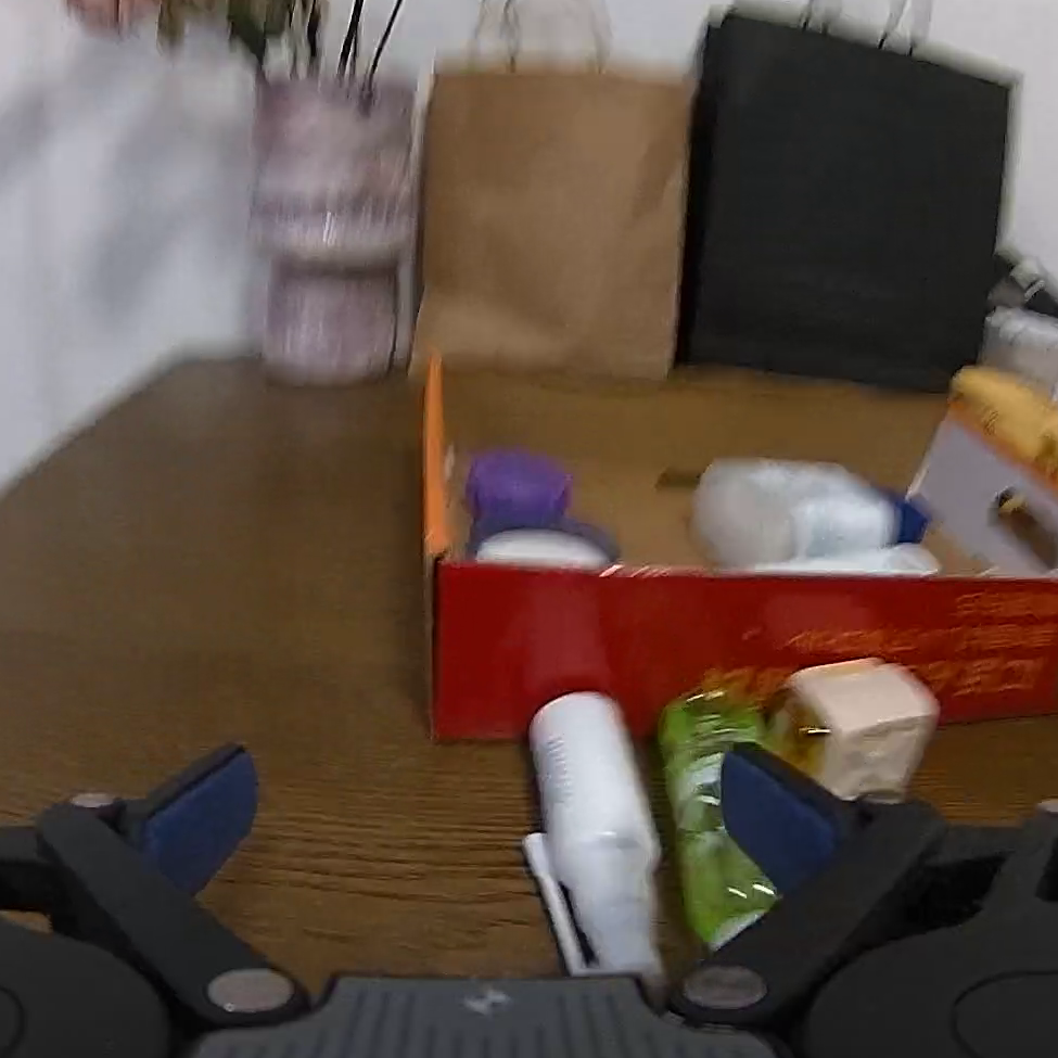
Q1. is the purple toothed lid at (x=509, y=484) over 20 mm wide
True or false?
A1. true

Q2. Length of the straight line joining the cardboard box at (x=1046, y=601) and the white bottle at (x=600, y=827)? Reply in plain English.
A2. Roughly 193 mm.

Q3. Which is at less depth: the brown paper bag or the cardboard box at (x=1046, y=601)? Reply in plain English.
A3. I'd say the cardboard box.

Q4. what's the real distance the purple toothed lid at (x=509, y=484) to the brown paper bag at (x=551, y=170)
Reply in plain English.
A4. I get 312 mm.

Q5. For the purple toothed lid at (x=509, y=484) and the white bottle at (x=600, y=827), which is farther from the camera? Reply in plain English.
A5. The more distant is the purple toothed lid.

